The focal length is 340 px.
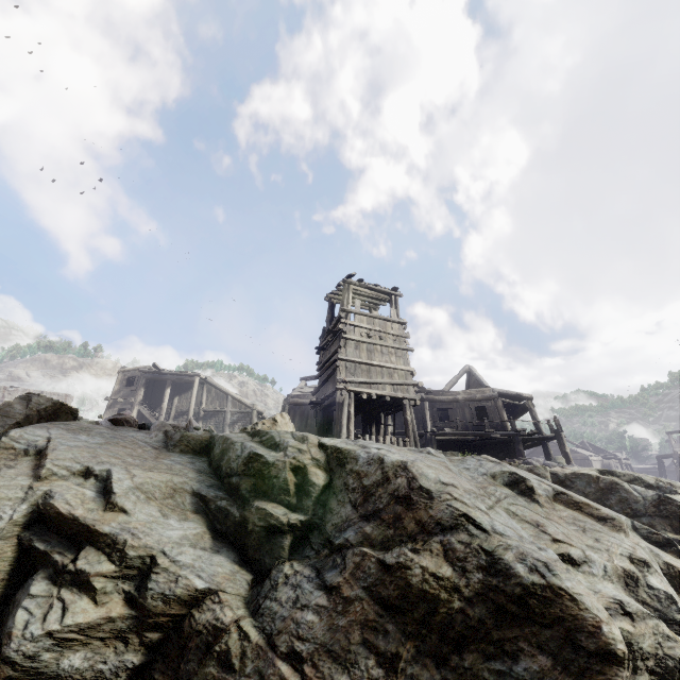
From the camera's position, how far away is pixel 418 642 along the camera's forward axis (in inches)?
128

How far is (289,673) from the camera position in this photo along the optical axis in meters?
3.17

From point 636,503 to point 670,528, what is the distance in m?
0.86

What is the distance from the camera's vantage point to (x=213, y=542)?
4.48 metres

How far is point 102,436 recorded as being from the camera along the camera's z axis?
5.60 m

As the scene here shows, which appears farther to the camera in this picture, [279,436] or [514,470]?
[514,470]

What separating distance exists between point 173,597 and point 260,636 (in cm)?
107

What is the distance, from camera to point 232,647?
137 inches

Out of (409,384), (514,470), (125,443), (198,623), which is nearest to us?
(198,623)

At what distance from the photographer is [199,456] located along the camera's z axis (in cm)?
605

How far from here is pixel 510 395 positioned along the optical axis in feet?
72.8

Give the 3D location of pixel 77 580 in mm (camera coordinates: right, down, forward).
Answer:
(-2834, 2593, 3664)

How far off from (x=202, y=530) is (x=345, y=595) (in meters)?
2.17

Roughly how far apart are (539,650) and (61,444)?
20.9 feet

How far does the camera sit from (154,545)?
158 inches

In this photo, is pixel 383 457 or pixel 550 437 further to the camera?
pixel 550 437

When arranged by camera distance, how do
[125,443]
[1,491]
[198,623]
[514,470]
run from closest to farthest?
1. [198,623]
2. [1,491]
3. [125,443]
4. [514,470]

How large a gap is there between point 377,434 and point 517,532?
13339 millimetres

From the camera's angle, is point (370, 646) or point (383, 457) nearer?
point (370, 646)

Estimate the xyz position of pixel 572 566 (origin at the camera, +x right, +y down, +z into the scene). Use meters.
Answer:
(3.25, 3.18, 4.77)

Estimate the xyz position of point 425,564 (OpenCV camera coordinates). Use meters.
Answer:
(0.87, 2.29, 3.46)

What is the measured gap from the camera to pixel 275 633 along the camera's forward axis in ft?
11.4

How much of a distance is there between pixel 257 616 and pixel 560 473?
360 inches
